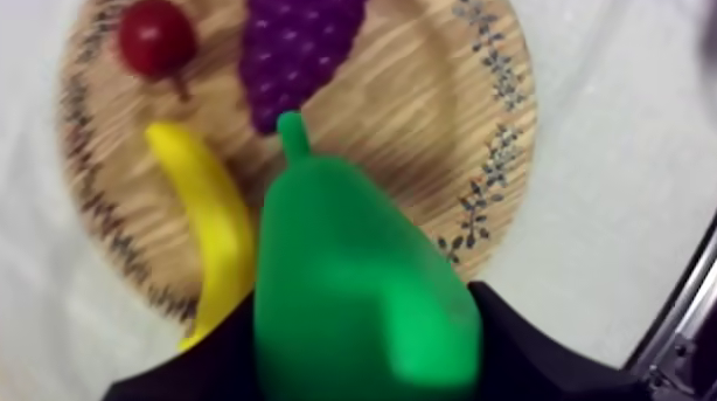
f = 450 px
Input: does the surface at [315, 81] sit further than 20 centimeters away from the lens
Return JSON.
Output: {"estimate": true}
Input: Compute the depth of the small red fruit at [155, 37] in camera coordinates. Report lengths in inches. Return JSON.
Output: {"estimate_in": 9.1}
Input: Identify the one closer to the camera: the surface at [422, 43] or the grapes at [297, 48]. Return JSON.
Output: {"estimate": "grapes at [297, 48]"}
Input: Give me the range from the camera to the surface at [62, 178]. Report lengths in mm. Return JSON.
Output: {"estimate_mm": 292}
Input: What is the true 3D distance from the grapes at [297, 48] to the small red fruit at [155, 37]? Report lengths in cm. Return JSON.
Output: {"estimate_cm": 8.7}
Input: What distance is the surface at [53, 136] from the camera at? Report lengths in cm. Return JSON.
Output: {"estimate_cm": 28.7}
